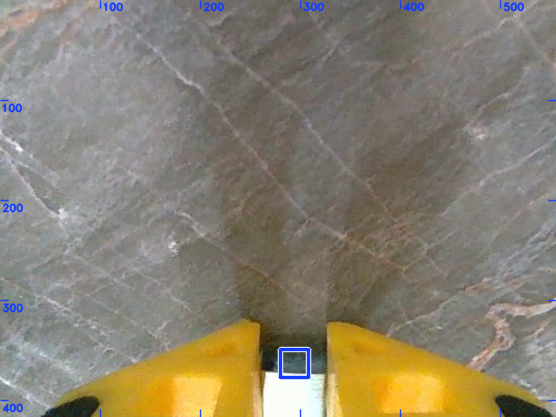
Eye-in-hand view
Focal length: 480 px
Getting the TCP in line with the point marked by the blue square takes 1 mm to the left and 4 mm down.
